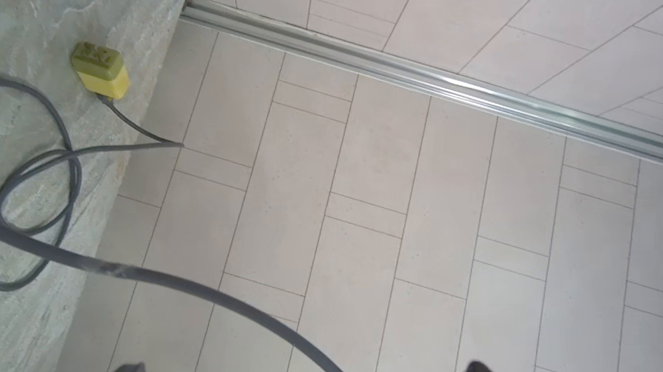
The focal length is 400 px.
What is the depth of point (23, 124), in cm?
33.0
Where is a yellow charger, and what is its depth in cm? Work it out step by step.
Location: (97, 63)
Edge pixels: (93, 91), (107, 47)
Size in the image = sqrt((107 - 93)^2 + (91 - 47)^2) = 46 px
Physical size ≈ 4.6 cm
Distance = focal length * physical size / size in the image = 400 * 4.6 / 46 = 40.0 cm
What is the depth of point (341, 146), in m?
0.648
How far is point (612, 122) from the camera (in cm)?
65.6
